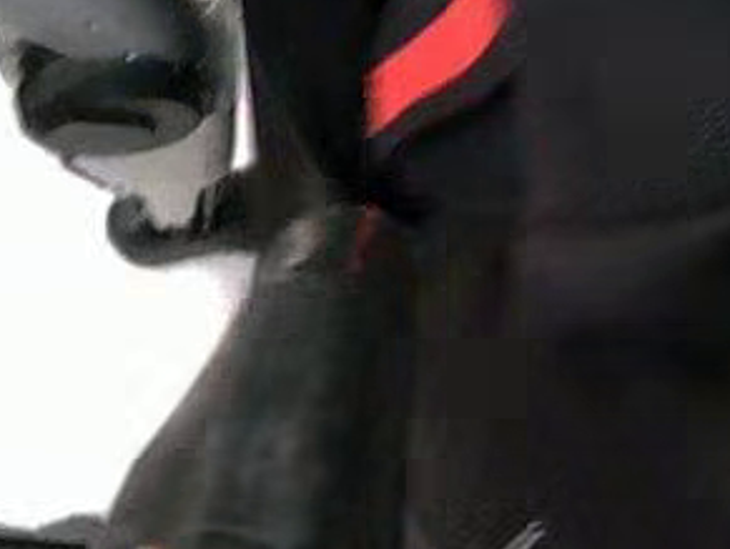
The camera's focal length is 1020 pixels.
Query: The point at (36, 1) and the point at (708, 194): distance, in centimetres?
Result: ~33 centimeters
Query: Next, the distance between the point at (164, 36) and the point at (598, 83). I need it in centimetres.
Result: Somewhere around 36 centimeters.
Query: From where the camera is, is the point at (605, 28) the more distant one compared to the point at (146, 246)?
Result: no
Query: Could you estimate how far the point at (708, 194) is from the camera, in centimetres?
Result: Looks like 8 centimeters.
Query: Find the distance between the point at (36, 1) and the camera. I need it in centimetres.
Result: Estimated at 36 centimeters.
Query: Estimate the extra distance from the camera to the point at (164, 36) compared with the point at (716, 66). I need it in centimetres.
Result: by 35 centimeters
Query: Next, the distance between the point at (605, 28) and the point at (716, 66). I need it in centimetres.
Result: That's roughly 1 centimeter.
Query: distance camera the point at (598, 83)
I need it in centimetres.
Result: I'd estimate 8 centimeters.
